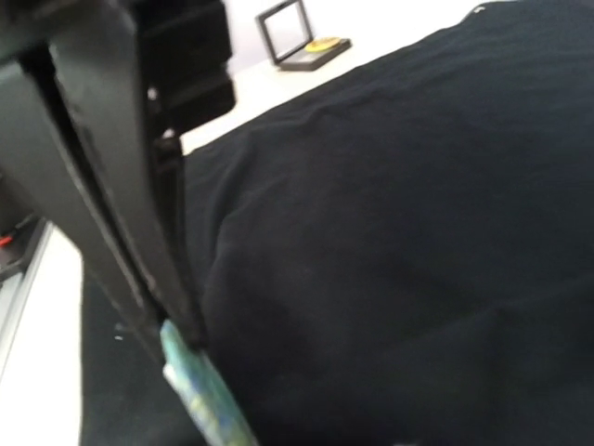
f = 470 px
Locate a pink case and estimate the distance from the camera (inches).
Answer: pink case not visible
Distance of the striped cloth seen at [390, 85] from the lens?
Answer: striped cloth not visible
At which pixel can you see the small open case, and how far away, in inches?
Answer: [302, 42], 22.1 inches
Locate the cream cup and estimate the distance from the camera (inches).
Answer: no cream cup in view
